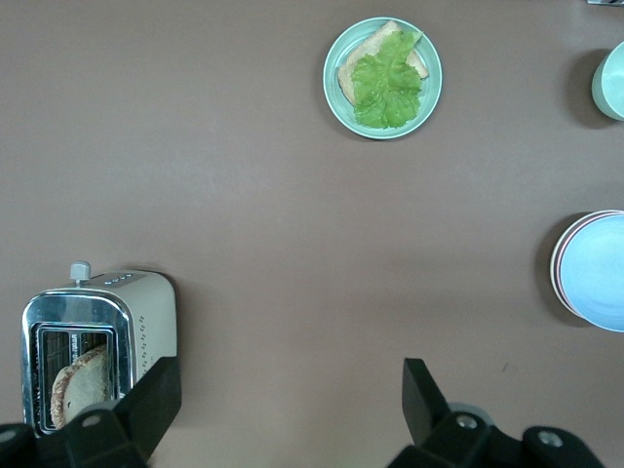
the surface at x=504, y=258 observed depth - 26.8 inches
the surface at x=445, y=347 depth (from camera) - 27.2 inches
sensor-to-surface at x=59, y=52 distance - 25.6 inches
